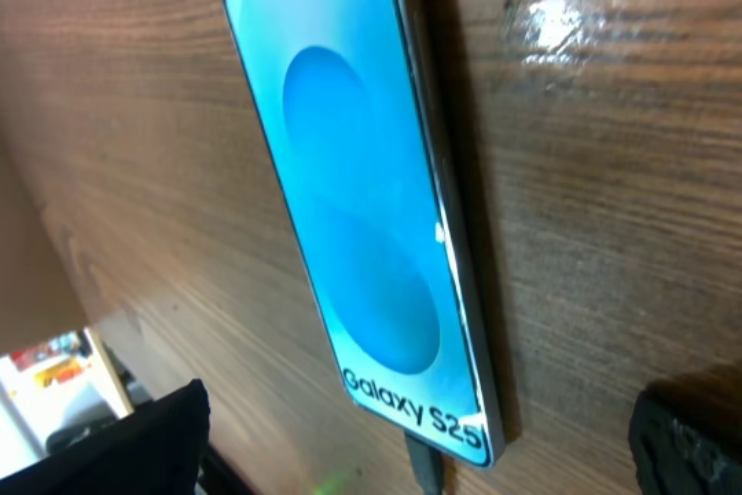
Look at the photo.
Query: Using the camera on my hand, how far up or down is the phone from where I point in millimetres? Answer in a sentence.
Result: According to the wrist camera, the phone sits relative to the claw's center line at 69 millimeters up.
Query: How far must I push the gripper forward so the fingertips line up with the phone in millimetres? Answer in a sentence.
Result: To be level with the phone, the gripper must still advance 38 millimeters.
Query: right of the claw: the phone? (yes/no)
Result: No.
